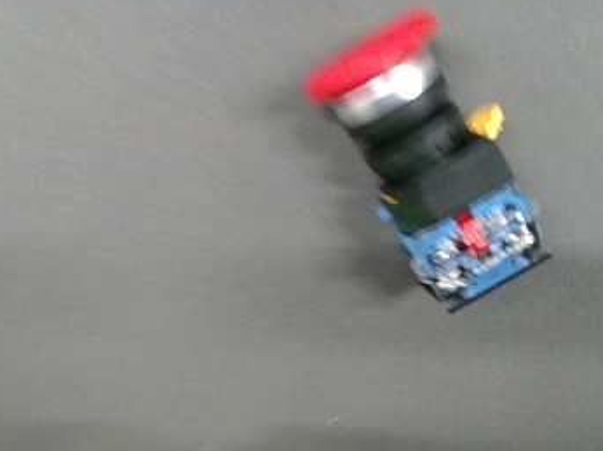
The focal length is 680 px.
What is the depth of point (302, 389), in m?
0.226
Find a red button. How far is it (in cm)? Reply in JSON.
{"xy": [424, 168], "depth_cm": 17.9}
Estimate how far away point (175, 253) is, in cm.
21.5
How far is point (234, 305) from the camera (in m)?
0.219
